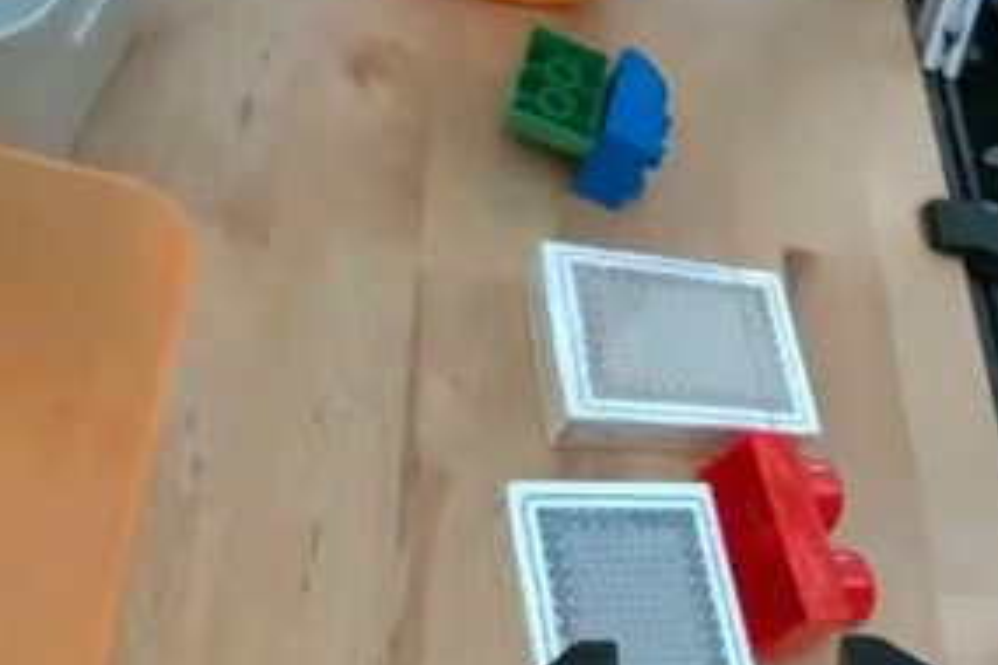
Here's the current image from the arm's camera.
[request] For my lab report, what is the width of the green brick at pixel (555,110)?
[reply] 3 cm.
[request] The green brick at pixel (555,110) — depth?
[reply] 40 cm.
